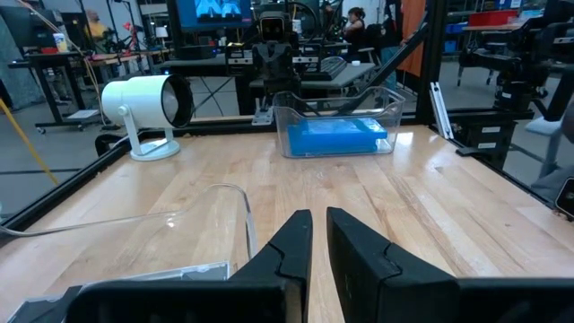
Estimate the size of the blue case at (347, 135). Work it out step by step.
Physical size ≈ 20.1 cm
Endpoints: (289, 138), (387, 134)
Apparent size = √((387 - 289)² + (138 - 134)²) = 98 px
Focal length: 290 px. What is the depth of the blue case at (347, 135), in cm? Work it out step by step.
Depth = focal length × physical size / apparent size = 290 × 20.1 / 98 = 59.5 cm
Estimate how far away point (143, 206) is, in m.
0.461
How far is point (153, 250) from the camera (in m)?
0.363
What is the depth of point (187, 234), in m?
0.391
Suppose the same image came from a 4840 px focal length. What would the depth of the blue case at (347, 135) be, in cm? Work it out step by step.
Depth = focal length × physical size / apparent size = 4840 × 20.1 / 98 = 992.7 cm
